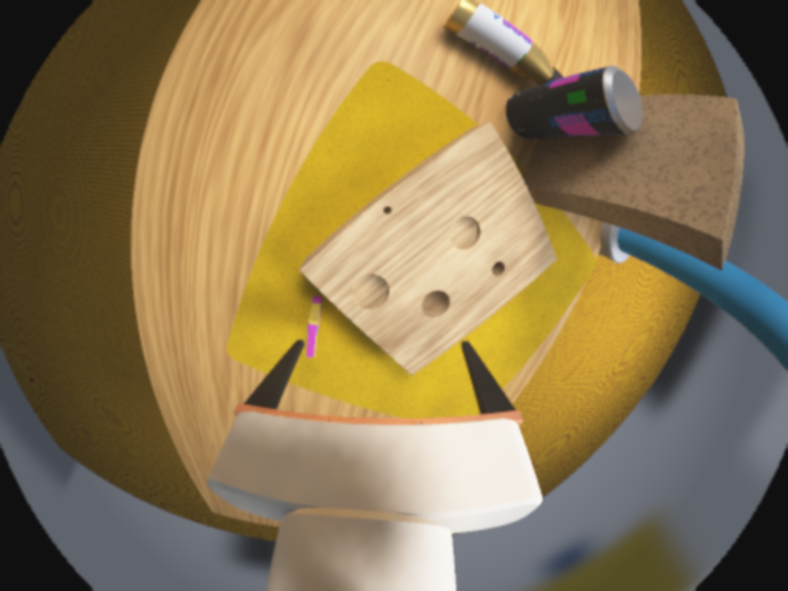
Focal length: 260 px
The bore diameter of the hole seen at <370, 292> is 1.3 inches.
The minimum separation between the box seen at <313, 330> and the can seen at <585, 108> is 10.3 inches.
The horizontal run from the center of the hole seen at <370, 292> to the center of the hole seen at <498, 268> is 4.9 inches.
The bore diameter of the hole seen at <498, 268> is 0.6 inches.
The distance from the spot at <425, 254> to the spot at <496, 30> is 8.9 inches.
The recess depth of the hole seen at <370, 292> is 0.3 inches.
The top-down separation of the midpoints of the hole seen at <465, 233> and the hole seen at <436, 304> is 2.8 inches.
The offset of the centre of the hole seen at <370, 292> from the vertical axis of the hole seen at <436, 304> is 2.5 inches.
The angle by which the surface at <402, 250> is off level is 0°.
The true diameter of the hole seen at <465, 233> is 1.2 inches.
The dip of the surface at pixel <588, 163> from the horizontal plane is 90°.
